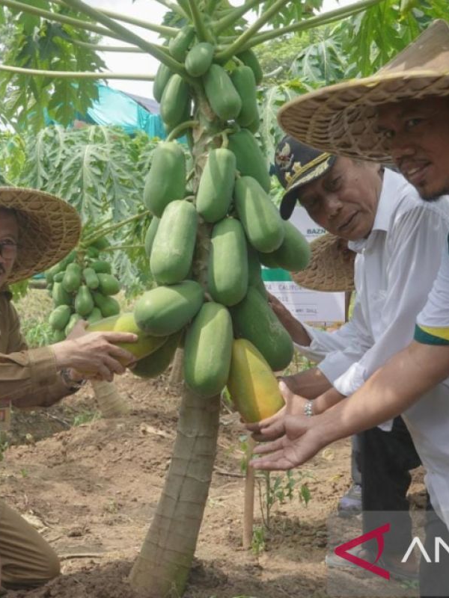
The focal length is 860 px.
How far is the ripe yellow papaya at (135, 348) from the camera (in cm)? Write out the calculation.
Edges: (87, 327), (166, 339)
Actual size: about 26.5 cm
Apparent size = sqrt((166 - 87)^2 + (339 - 327)^2) = 80 px
Distance = focal length * actual size / apparent size = 860 * 26.5 / 80 = 284.9 cm
